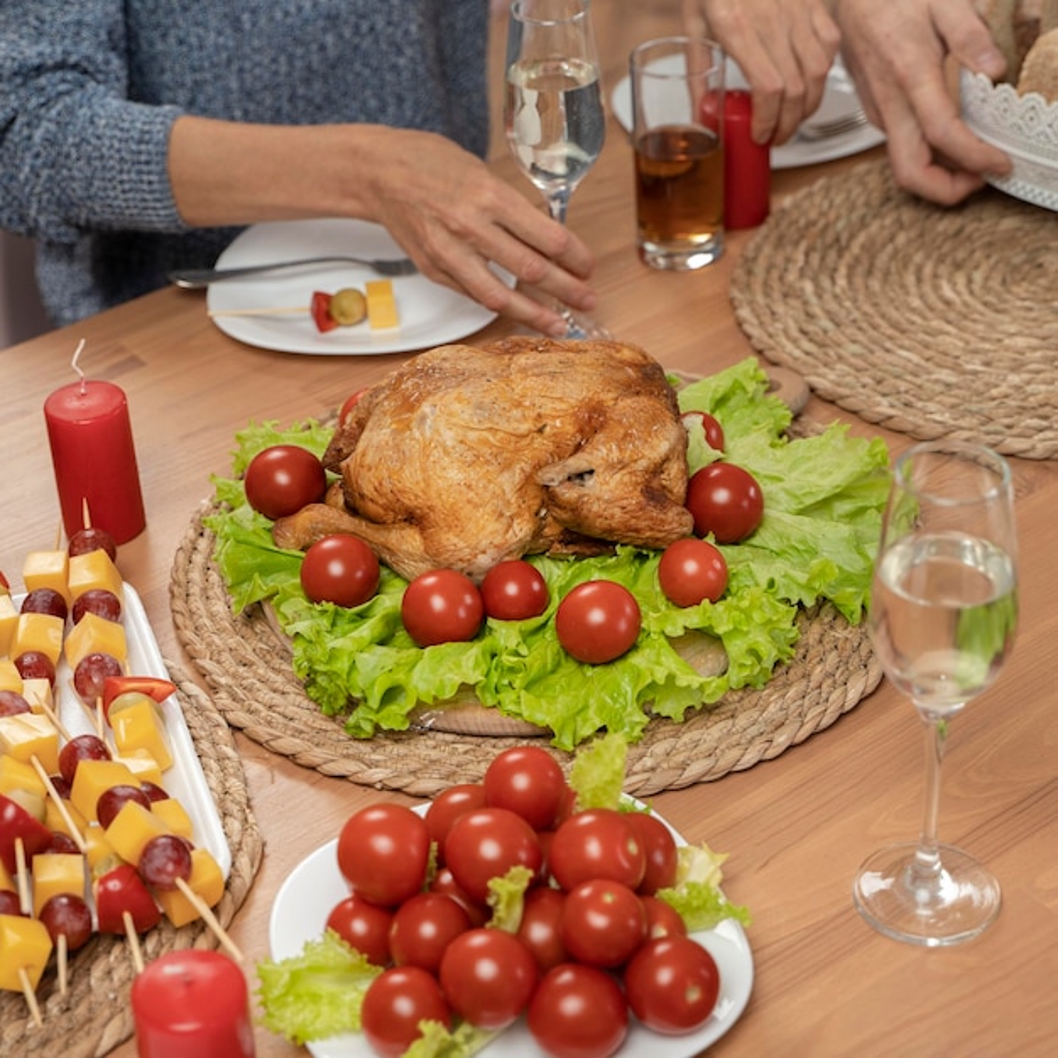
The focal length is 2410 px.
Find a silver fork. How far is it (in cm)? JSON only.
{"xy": [288, 264], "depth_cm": 168.0}
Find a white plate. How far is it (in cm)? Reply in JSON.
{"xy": [512, 1041], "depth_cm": 105.9}
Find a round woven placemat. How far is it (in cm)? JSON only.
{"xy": [465, 756], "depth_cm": 124.0}
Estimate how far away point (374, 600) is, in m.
1.319
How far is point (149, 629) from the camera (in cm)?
131.9
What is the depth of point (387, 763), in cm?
123.7
